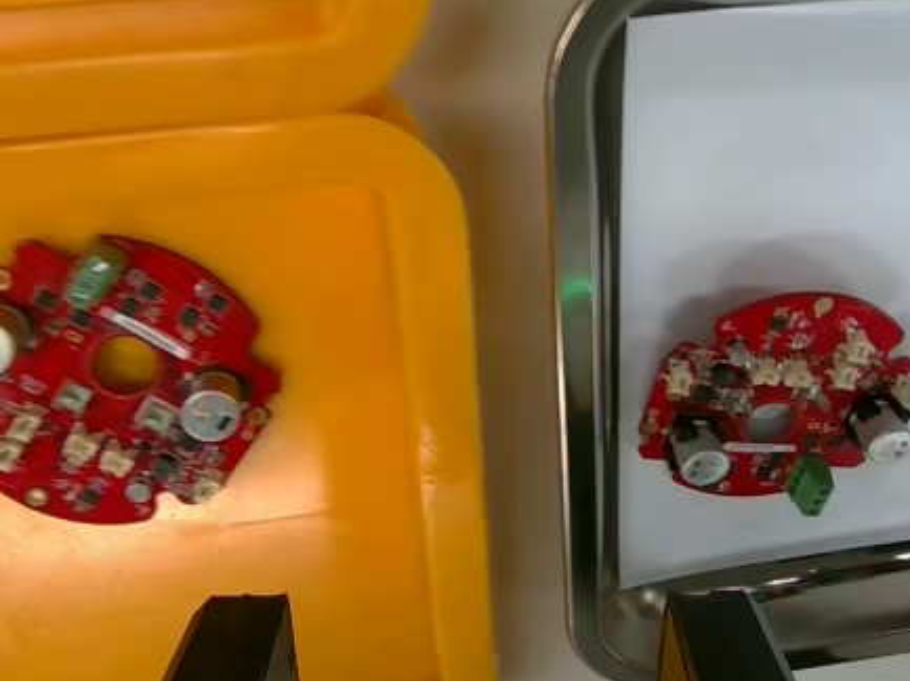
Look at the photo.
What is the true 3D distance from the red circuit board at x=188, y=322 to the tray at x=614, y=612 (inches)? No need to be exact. about 7 in
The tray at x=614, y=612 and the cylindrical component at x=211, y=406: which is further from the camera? the tray
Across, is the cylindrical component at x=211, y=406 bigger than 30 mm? no
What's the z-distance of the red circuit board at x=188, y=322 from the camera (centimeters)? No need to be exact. about 25 cm
